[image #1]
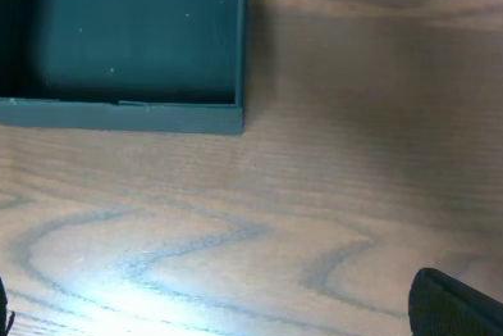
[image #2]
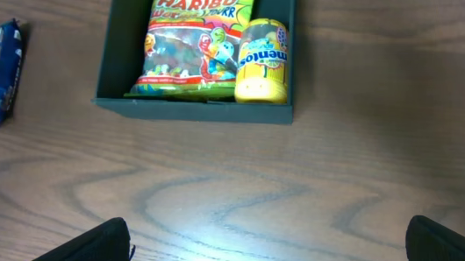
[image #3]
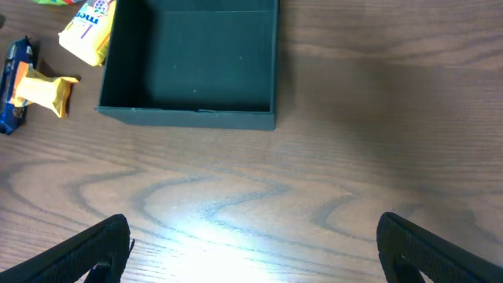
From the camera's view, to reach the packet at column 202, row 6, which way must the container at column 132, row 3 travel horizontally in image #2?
Right.
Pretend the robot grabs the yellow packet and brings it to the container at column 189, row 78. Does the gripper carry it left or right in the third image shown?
Right.
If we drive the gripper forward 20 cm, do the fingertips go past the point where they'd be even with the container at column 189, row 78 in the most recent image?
No.
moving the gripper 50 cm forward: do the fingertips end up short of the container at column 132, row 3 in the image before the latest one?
No.
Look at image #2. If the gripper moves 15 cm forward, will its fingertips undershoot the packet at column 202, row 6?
Yes.
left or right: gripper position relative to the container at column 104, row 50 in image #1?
Right.
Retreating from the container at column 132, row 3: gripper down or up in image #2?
Down.
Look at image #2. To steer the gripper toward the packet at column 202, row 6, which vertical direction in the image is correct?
Up.
